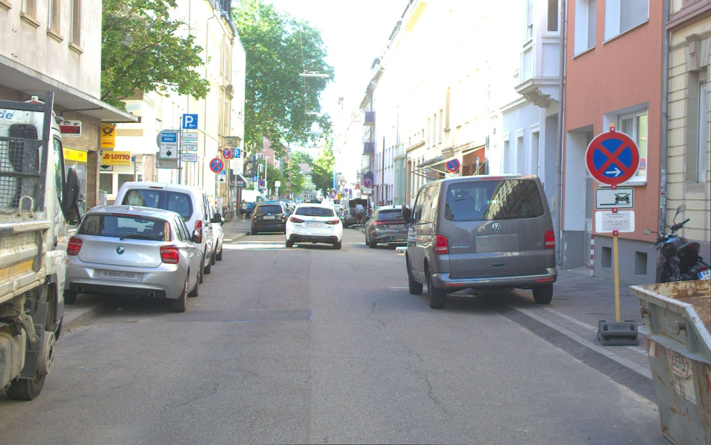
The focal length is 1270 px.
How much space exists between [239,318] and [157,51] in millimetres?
28143

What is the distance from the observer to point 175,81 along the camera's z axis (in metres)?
45.1

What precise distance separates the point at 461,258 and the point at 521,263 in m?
0.87

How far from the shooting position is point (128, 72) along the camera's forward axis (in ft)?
142

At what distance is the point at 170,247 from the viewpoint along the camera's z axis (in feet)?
56.4

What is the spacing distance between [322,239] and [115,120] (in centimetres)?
778

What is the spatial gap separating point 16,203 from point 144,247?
25.8 ft

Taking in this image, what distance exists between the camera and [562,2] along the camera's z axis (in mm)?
30772

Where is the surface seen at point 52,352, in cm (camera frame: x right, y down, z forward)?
(-224, 99, 944)

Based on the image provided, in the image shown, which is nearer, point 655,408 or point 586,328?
point 655,408

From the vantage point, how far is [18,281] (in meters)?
7.34

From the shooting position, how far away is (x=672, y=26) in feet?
68.3

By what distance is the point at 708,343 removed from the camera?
734 cm

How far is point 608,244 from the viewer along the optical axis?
2492cm

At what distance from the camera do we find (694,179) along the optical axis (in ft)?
65.2

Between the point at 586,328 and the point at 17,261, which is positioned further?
the point at 586,328

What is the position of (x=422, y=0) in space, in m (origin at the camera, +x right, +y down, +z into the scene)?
(4.25, -13.21, 77.86)

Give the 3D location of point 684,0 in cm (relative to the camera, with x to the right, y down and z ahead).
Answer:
(535, -348, 2046)

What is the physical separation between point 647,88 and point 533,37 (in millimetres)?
13586

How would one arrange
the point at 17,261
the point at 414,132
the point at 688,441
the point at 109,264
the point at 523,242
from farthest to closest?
the point at 414,132 → the point at 523,242 → the point at 109,264 → the point at 688,441 → the point at 17,261

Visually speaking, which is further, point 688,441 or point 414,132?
point 414,132

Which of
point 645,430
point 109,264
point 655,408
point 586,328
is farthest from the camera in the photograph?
point 109,264

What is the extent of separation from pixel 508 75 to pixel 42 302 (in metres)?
32.4
